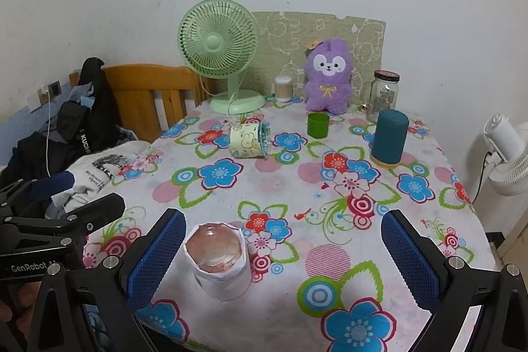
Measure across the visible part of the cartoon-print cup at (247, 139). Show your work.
Actual size ≈ 6.5 cm
Endpoints: (246, 123), (249, 157)
Apparent size = √((249 - 246)² + (157 - 123)²) = 34 px
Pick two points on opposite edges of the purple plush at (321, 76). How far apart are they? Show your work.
Actual size ≈ 12.6 cm
Endpoints: (306, 76), (350, 76)
Apparent size = 350 - 306 = 44 px
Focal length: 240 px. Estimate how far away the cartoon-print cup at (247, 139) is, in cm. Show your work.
Distance from the camera = focal length · actual size / apparent size = 240 · 6.5 / 34 = 45.9 cm
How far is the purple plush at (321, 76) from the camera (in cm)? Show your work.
Distance from the camera = focal length · actual size / apparent size = 240 · 12.6 / 44 = 68.7 cm
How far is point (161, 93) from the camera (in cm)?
83.6
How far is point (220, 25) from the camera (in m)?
0.51
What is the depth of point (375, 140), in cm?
44.7
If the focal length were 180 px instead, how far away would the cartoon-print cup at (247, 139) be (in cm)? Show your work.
Distance from the camera = focal length · actual size / apparent size = 180 · 6.5 / 34 = 34.4 cm
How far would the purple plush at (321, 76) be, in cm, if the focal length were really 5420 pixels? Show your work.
Distance from the camera = focal length · actual size / apparent size = 5420 · 12.6 / 44 = 1552.1 cm
